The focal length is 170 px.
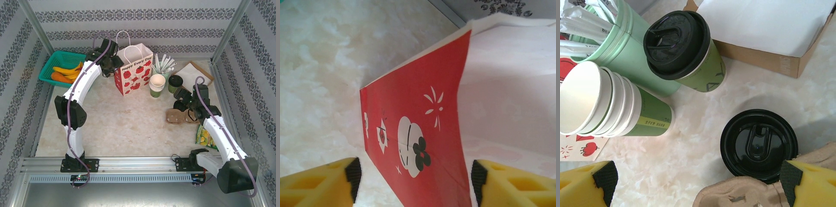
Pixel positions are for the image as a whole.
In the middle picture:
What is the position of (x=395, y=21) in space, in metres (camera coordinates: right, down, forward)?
(-0.037, -0.155, 0.313)

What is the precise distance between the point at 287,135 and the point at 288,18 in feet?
0.565

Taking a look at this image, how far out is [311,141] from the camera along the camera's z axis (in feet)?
0.866

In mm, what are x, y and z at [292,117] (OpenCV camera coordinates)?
(-184, 19, 253)

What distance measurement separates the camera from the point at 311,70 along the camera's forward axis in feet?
0.855

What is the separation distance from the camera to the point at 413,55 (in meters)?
0.332

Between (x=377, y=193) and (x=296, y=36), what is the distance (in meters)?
0.292

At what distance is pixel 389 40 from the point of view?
310 millimetres

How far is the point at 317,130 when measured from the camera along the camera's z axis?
0.267 meters

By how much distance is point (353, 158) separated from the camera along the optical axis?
0.290ft

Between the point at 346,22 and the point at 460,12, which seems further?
the point at 460,12

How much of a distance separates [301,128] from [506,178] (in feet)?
0.933

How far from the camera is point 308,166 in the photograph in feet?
0.865

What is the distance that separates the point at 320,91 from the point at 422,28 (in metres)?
0.222

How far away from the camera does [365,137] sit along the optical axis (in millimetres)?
284

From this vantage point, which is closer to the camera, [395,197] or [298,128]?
[298,128]

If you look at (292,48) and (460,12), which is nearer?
(292,48)
